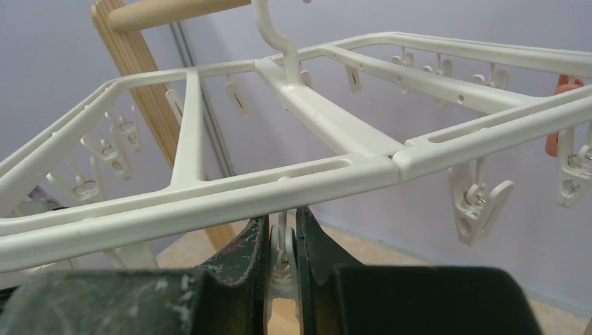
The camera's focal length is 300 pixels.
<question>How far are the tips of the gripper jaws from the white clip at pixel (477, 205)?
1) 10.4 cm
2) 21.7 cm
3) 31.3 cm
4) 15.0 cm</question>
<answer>1)</answer>
